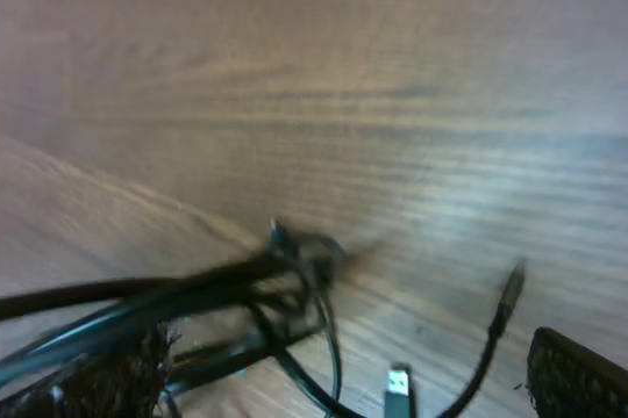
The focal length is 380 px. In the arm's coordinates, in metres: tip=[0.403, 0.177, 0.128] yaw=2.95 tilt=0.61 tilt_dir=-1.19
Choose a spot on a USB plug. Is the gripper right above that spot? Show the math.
USB plug: at (395, 389)
Going straight down, the gripper lands at: (437, 284)
Offset right in the image ≈ -0.024 m
Offset up in the image ≈ -0.064 m
Image right, in the arm's axes = (cos(yaw), sin(yaw)) = (cos(2.95), sin(2.95)) = (-0.982, 0.190)
Image up, in the arm's axes = (-sin(yaw), cos(yaw)) = (-0.190, -0.982)
Move = offset right × image right + offset up × image up = -0.024 × (-0.982, 0.190) + (-0.064) × (-0.190, -0.982) = (0.036, 0.058) m
New position = tip + move = (0.403, 0.177) + (0.036, 0.058) = (0.439, 0.235) m
Length of the move = √(0.036² + 0.058²) = 0.068 m
Lined up (within 0.02 m)? 0.068 ≥ 0.02, so no
